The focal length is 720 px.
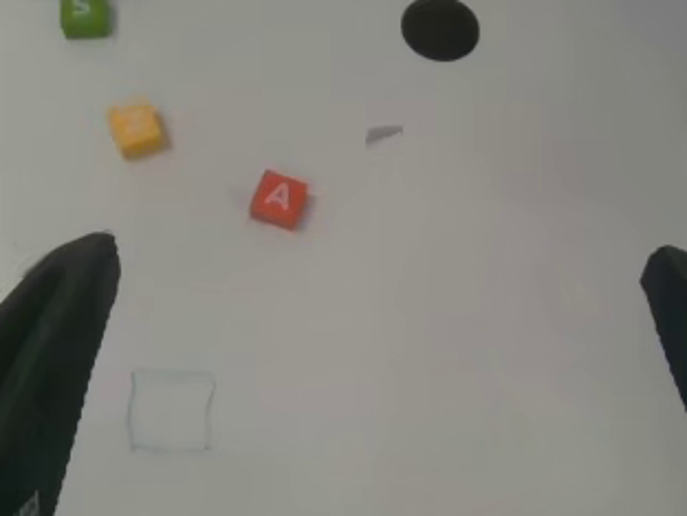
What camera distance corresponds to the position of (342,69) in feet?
1.714

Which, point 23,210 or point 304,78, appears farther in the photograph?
point 304,78

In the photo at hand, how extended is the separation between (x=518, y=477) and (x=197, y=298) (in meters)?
0.226

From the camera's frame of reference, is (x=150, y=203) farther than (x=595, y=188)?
No

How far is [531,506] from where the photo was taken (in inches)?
16.56

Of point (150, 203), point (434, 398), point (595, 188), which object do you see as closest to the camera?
point (434, 398)

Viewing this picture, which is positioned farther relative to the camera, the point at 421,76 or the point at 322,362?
the point at 421,76

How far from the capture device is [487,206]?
1.616 ft

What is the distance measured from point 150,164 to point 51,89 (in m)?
0.092

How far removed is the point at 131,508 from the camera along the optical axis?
0.401 m

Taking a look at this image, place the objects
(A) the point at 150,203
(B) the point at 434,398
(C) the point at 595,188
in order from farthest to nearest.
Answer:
1. (C) the point at 595,188
2. (A) the point at 150,203
3. (B) the point at 434,398

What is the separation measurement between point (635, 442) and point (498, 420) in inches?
3.39

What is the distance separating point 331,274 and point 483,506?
170 mm

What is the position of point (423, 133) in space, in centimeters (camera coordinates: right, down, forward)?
(5.6, -8.7, 50.9)

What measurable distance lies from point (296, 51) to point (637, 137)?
0.832ft

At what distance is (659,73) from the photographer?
54.6 cm

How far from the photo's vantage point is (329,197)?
48.4 centimetres

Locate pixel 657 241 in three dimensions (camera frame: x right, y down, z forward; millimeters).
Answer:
(214, -11, 494)

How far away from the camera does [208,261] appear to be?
18.10 inches

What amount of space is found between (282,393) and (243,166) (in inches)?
6.19

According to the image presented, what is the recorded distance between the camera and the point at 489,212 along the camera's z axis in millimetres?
491

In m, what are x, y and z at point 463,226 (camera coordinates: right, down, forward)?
(0.080, -0.021, 0.485)

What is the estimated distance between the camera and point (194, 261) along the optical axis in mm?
459
